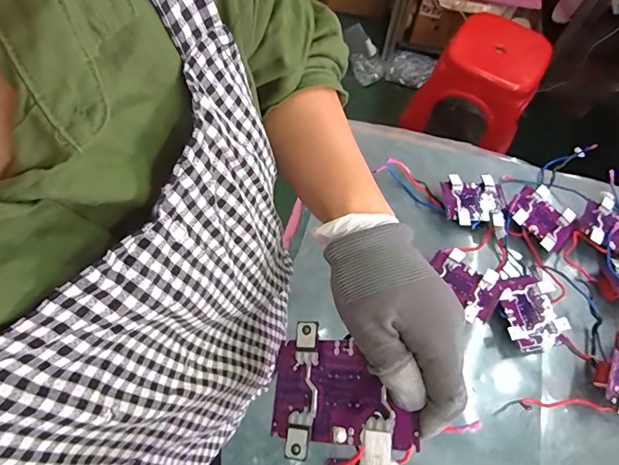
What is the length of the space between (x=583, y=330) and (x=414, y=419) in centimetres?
47.5

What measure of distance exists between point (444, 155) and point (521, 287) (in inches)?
10.14

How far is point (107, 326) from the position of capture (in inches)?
7.41

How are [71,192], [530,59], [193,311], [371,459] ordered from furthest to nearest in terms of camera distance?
[530,59]
[371,459]
[193,311]
[71,192]

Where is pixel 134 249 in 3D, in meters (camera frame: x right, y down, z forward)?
(-0.075, 0.007, 0.188)

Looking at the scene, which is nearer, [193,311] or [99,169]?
[99,169]

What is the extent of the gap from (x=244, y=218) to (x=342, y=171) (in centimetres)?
9.1

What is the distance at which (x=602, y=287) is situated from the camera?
62.2cm

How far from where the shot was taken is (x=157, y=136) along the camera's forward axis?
198 millimetres

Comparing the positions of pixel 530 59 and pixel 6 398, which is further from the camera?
pixel 530 59

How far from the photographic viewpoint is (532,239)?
64.9cm

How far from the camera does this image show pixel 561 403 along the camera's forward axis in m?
0.558

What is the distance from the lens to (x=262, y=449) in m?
0.519

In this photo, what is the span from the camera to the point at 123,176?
0.182 m

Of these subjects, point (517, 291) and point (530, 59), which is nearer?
point (517, 291)

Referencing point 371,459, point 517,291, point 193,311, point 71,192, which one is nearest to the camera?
point 71,192

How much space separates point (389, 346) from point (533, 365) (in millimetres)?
420

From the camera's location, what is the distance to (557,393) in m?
0.563

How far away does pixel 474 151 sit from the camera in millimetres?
740

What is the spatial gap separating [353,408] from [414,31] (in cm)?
175.2

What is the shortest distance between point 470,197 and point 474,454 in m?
0.349

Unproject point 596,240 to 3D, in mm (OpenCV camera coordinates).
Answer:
(421, 12, 643)

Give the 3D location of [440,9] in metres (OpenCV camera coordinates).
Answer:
(0.488, -0.829, 1.627)
